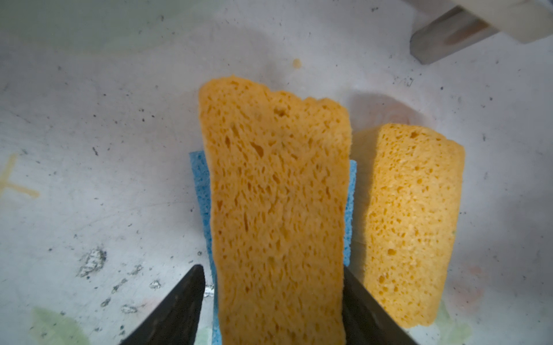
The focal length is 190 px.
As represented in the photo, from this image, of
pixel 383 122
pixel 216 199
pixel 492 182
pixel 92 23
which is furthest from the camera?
pixel 492 182

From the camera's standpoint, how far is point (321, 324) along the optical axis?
0.237 ft

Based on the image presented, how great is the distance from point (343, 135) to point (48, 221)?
0.526 feet

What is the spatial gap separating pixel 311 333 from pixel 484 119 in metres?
0.212

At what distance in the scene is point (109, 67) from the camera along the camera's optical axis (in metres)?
0.110

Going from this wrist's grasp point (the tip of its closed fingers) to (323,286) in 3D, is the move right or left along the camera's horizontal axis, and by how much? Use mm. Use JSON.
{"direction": "right", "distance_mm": 21}

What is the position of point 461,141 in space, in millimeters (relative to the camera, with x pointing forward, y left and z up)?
(160, -159, 19)

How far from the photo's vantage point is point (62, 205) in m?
0.109

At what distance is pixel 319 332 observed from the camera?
0.237 ft

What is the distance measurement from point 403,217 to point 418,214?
0.010m

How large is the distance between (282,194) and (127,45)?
0.121 metres

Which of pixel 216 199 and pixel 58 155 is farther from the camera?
pixel 58 155

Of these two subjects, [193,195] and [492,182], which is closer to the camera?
[193,195]

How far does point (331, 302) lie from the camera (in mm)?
73

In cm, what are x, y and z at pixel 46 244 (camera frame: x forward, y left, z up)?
(10.9, 12.5, -4.1)

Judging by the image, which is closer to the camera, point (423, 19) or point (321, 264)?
point (321, 264)

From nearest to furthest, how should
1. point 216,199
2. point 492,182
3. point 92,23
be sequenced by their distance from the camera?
point 216,199 → point 92,23 → point 492,182

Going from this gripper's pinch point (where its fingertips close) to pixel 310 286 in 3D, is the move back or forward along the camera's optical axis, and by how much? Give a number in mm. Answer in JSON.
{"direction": "back", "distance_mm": 23}

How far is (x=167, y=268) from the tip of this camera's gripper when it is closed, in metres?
0.069

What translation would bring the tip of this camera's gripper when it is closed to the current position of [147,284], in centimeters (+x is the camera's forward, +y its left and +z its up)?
(2.6, 7.4, -1.8)

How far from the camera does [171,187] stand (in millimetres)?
119

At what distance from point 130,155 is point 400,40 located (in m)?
0.199

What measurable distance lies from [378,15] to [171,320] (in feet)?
0.661

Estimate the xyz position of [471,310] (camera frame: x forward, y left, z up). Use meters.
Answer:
(0.172, -0.178, -0.120)

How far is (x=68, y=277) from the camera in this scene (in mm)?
112

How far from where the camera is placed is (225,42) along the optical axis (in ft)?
0.397

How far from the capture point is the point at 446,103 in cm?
15.5
